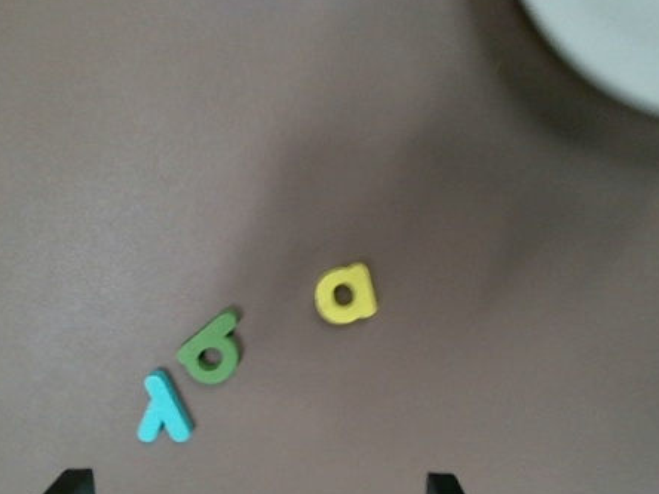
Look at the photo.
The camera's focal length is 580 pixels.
depth of the spot at (526, 281): 271 millimetres
sensor-to-spot at (460, 275) distance: 269 millimetres
depth at the spot at (382, 73): 254 millimetres
the spot at (89, 116) observed depth: 248 millimetres
depth reading for the spot at (370, 15): 251 millimetres
depth of the spot at (581, 117): 263 millimetres
